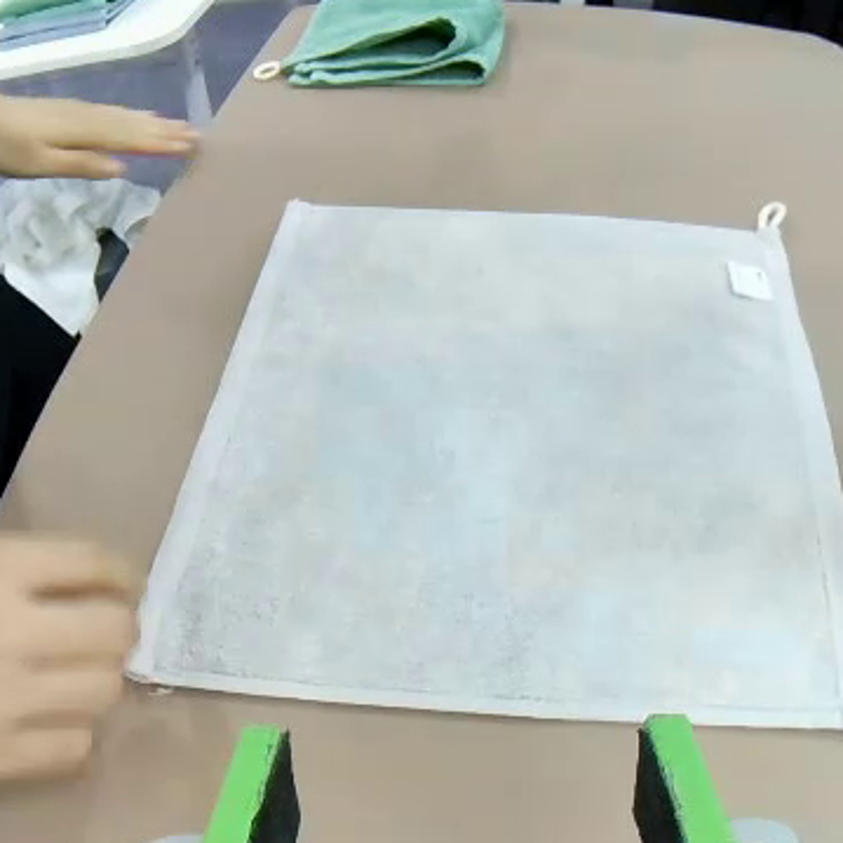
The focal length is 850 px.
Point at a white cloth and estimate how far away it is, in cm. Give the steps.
Position in the image: (510, 470)
Edge pixels: (198, 450), (836, 479)
Apparent size = √((836 − 198)² + (479 − 450)²) = 639 px
Actual size ≈ 33.9 cm
Depth = focal length × actual size / apparent size = 850 × 33.9 / 639 = 45.1 cm
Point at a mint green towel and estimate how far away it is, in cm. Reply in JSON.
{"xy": [376, 36], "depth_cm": 65.8}
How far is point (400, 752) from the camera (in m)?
0.345
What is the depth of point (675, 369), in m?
0.467
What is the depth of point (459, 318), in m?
0.491
